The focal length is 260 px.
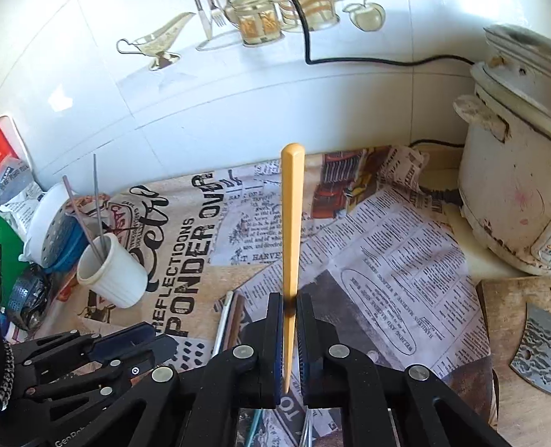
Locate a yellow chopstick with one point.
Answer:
(291, 230)

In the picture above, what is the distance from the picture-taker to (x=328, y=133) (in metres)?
0.375

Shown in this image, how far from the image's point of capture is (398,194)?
365mm

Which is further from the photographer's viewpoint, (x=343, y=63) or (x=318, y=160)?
(x=318, y=160)

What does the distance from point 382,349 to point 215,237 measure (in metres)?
0.287

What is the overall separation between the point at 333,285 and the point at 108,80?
1.512ft

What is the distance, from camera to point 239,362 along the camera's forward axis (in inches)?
2.76

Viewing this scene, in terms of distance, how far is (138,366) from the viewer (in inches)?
4.76

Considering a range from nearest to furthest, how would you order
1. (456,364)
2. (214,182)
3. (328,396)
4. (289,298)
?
1. (328,396)
2. (289,298)
3. (456,364)
4. (214,182)

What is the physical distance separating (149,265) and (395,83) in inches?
18.83

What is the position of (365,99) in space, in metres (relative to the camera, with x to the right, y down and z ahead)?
(0.127, -0.180, 0.324)

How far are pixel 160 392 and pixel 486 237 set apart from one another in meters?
0.352

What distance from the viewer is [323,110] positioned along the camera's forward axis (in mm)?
348

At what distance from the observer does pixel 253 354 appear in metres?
0.074

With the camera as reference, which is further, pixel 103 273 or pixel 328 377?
pixel 103 273

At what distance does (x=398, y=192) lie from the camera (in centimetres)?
36.8

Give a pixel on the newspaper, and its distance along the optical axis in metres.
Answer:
(396, 288), 0.272 metres

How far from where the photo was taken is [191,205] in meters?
0.468

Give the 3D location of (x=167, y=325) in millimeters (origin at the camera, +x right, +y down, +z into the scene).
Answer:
(-151, 139, 313)
